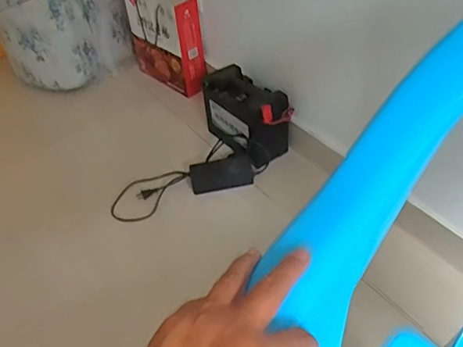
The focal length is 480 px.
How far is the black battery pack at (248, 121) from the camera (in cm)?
133.8
